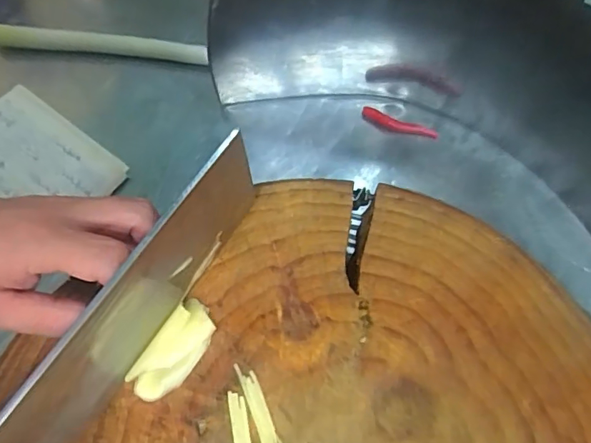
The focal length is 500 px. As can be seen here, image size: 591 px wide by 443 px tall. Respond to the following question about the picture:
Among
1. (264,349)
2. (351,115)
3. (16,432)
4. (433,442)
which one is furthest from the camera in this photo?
(351,115)

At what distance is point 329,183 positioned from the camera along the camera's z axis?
1.128ft

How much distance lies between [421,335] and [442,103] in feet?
0.92

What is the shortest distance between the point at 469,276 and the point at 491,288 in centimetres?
1.5

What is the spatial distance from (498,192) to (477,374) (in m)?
0.22

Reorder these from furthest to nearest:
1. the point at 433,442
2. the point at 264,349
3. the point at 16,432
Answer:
the point at 264,349, the point at 433,442, the point at 16,432

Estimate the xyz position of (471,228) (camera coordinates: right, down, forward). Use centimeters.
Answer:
(11.6, 0.4, 32.2)

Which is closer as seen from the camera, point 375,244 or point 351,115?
point 375,244

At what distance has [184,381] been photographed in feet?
1.02

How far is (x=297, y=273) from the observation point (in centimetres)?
32.5

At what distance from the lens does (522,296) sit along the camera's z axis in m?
0.30

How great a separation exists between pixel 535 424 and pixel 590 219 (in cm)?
24.4

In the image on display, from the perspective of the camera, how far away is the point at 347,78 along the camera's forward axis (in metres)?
0.50

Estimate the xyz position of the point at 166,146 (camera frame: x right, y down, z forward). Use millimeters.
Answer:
(-140, -83, 558)

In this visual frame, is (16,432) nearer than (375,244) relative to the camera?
Yes

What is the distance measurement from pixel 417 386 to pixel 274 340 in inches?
3.57

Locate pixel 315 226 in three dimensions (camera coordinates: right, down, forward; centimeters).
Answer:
(1.4, 0.3, 33.5)

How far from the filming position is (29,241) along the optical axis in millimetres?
263

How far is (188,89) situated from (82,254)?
0.32 meters

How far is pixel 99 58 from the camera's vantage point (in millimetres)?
561

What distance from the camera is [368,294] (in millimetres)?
317

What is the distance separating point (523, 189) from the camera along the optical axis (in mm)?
457

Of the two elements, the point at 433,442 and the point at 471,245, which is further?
the point at 471,245
